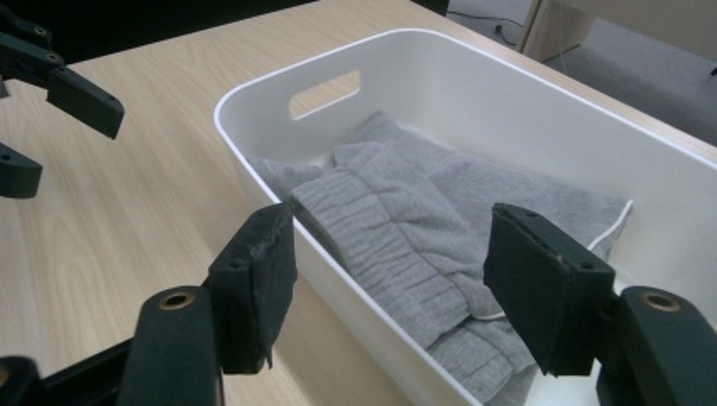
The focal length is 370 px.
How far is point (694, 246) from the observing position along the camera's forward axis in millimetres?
223

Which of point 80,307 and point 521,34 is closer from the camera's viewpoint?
point 80,307

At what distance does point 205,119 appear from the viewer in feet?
1.186

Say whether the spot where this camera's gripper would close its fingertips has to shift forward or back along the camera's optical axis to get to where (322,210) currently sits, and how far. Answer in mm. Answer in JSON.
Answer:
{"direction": "forward", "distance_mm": 108}

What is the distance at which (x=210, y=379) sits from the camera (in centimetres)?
4.8

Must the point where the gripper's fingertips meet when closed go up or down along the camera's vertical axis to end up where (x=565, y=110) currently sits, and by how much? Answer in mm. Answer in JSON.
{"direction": "up", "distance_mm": 70}

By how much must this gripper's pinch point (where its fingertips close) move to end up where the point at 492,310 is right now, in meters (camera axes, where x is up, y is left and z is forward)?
(-0.052, -0.064, 0.086)

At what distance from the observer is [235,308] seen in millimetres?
68

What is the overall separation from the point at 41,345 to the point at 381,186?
0.226m

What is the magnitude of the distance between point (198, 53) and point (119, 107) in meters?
0.267

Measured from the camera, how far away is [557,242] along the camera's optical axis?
7.8cm

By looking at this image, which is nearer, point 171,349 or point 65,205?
point 171,349

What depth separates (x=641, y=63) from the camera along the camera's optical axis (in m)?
1.785

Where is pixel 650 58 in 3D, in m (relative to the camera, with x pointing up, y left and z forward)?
(0.719, -1.456, 1.818)

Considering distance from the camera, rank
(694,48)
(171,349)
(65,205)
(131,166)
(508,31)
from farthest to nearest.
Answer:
(508,31), (694,48), (131,166), (65,205), (171,349)

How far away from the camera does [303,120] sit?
284mm

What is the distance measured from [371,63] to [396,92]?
43mm

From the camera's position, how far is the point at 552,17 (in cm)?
155.1

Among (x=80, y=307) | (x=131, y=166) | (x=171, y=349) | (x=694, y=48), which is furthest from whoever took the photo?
(x=694, y=48)

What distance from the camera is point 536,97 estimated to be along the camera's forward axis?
10.35 inches

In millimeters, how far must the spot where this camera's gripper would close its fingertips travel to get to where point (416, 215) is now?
123

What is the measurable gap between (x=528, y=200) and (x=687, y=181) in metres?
0.087

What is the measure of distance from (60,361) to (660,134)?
54.4 centimetres

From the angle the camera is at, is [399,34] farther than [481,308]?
Yes

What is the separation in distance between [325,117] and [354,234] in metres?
0.122

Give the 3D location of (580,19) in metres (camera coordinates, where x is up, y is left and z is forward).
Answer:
(0.851, -1.035, 1.692)

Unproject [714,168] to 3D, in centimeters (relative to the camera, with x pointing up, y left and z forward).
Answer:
(1.9, -19.9, 20.4)
